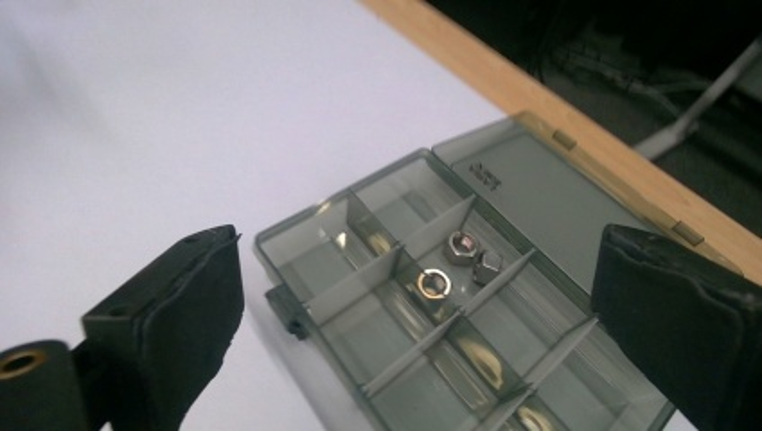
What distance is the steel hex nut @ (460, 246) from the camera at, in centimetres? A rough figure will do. 27 centimetres
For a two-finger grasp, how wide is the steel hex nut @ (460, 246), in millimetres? 23 millimetres
